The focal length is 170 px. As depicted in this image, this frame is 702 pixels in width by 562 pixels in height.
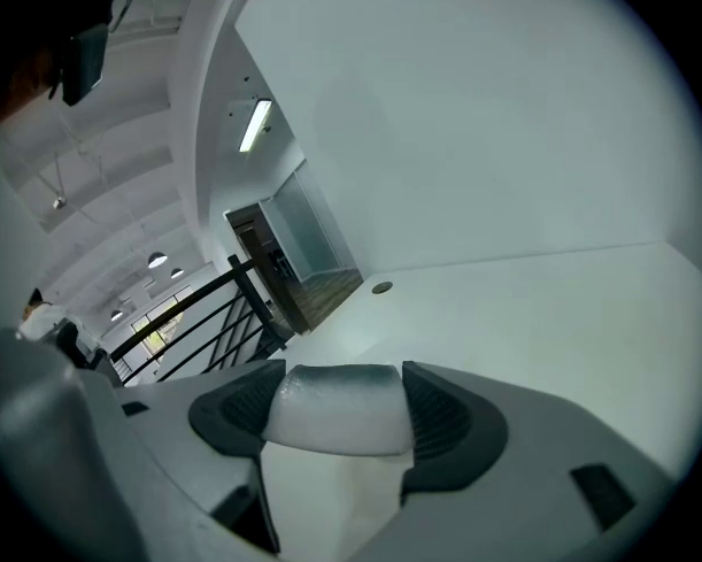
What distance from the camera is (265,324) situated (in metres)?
1.564

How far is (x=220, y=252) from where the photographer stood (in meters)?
3.645

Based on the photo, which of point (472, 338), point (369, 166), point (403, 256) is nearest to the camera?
point (472, 338)

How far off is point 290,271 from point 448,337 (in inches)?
219.61

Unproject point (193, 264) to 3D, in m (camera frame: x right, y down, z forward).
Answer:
(-4.984, -0.498, 4.270)

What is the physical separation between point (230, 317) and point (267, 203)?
10.840 feet

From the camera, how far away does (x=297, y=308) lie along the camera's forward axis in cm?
178.5

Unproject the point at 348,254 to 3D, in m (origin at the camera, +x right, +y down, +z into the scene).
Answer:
(-0.051, -0.605, 3.904)

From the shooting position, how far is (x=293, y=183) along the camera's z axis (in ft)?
11.671

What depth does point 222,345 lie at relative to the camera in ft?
7.401

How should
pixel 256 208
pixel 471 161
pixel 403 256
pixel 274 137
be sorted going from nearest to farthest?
1. pixel 471 161
2. pixel 403 256
3. pixel 274 137
4. pixel 256 208

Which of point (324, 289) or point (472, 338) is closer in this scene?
point (472, 338)

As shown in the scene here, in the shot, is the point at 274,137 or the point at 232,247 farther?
the point at 232,247

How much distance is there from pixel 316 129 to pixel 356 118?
6.06 inches

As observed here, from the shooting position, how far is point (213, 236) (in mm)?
3422

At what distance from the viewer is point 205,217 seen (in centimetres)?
251.0

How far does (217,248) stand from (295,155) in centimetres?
291.2

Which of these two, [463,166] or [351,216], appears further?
[351,216]

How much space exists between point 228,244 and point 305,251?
6.884 feet

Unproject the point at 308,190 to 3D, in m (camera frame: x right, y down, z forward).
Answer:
(-0.919, -1.995, 3.450)

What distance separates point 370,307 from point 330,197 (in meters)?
0.394

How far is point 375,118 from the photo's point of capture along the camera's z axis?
1.068ft

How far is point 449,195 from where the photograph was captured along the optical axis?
33.9cm
